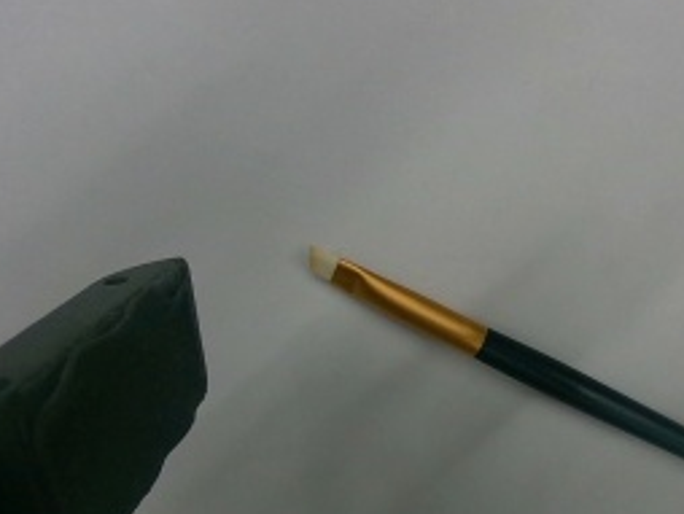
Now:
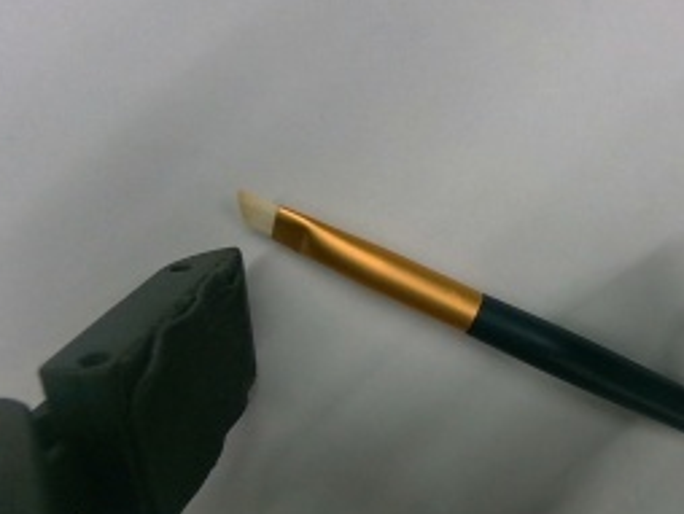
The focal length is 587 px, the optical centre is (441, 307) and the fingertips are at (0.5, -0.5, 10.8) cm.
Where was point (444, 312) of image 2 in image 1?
[457, 340]
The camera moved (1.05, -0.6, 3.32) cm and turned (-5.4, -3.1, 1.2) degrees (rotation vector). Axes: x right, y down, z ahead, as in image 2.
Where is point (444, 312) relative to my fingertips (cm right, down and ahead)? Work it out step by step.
Match in image 1: (457, 340)
Lens distortion: small
Corrected for the turn = (457, 340) rotated by (5.4, 3.1, -1.2) degrees = (489, 284)
Disparity in x = 489 − 444 = 45 px
Pixels from centre = 489 − 441 = 48 px
Depth = (focal length × move right − pixels from centre × move ahead) / disparity = (587 × 1.05 − 48 × 3.32) / 45 = (616.35 − 159.36) / 45 = 456.99 / 45 = 10.2 cm
Right of the camera = (x − centre x) × depth / focal length = (444 − 441) × 10.2 / 587 = 0.1 cm
Down from the camera = (y − centre y) × depth / focal length = (312 − 307) × 10.2 / 587 = 0.1 cm
Offset = (right, down, depth) − fingertips = (0.1, 0.1, 10.2) − (0.5, -0.5, 10.8) = (-0.4, 0.6, -0.6) cm
Would closing now pinch that exact spot? yes
